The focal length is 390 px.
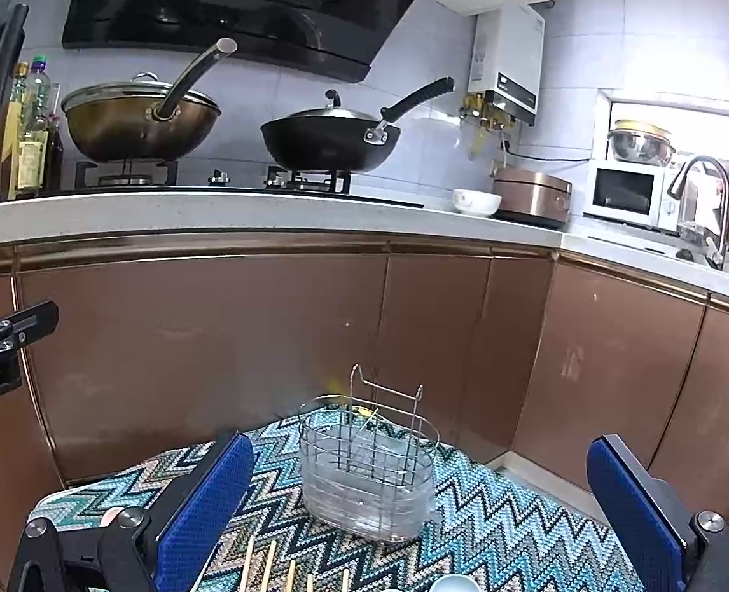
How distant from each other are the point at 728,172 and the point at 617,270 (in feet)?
2.506

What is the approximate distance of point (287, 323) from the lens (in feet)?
1.881

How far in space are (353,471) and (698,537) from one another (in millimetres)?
343

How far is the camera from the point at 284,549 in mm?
345

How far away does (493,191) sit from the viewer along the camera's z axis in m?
1.493

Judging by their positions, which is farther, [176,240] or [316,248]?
[316,248]

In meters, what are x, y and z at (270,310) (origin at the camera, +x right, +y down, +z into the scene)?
(-0.136, 0.020, 0.551)

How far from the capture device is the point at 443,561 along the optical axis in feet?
1.116

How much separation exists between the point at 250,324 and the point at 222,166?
63.9cm

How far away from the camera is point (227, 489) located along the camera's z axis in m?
0.096

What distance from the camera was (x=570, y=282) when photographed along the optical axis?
3.181ft

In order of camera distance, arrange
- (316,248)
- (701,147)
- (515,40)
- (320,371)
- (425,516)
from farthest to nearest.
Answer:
(515,40), (701,147), (320,371), (316,248), (425,516)

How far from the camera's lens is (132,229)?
0.404 metres

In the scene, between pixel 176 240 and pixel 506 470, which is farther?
pixel 506 470

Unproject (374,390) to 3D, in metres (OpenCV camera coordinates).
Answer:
(0.018, 0.176, 0.716)

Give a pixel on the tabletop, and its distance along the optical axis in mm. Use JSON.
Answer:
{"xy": [539, 556], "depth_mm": 338}

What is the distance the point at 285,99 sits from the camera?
1.023m

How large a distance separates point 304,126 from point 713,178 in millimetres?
1329
